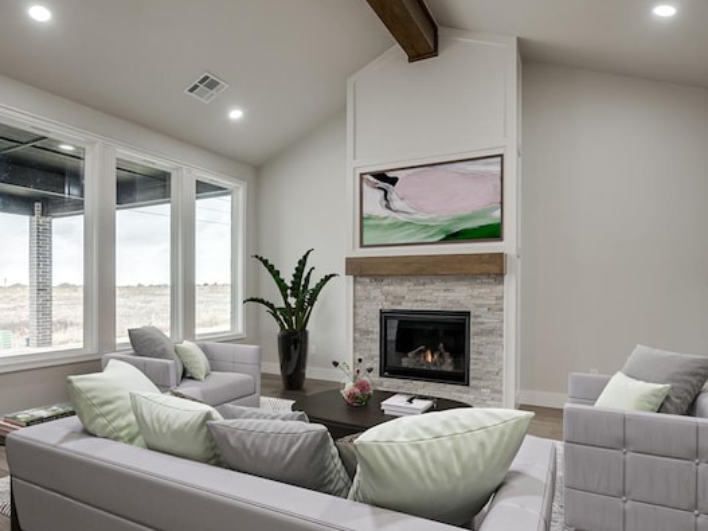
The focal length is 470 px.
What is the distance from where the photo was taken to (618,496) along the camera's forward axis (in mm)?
2011

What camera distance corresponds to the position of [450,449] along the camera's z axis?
1.17 metres

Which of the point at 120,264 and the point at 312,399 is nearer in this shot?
the point at 312,399

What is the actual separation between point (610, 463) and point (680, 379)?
637 millimetres

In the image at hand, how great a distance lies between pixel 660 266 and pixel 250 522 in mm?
4387

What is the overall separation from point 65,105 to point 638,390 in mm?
4821

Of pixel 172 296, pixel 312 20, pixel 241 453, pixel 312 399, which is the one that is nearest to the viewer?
pixel 241 453

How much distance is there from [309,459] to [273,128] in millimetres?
4975

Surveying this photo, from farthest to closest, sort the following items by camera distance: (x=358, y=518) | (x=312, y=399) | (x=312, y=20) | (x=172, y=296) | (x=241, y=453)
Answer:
(x=172, y=296) → (x=312, y=20) → (x=312, y=399) → (x=241, y=453) → (x=358, y=518)

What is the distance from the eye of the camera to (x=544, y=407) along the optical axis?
4528 mm

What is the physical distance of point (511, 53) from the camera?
173 inches

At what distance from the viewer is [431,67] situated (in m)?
4.76

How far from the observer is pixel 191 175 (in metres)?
5.52

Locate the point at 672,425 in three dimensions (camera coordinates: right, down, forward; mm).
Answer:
(1330, 669, 1918)

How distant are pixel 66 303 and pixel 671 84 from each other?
5800mm

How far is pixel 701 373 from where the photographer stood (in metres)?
2.26

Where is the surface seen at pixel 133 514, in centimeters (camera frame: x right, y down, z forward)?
(-68, 76, 140)

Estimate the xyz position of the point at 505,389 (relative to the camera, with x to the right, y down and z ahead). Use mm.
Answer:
(1400, 1145, 4255)

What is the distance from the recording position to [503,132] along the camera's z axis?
4403mm

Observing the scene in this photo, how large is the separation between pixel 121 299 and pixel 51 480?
3.33 m

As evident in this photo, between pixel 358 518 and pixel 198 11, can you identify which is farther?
pixel 198 11

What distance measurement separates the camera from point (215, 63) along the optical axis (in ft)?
14.4

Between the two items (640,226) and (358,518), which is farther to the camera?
(640,226)
